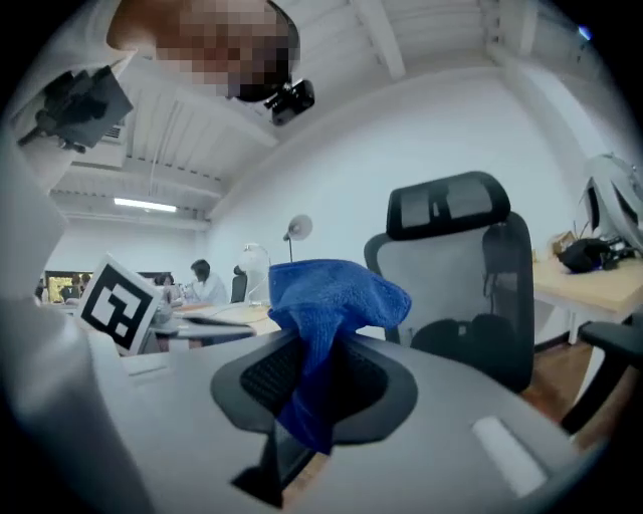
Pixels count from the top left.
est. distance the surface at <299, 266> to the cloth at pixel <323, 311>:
3 centimeters.
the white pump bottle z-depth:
No white pump bottle in this image.
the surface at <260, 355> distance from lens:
6 centimeters.
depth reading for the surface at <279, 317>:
10 centimeters.
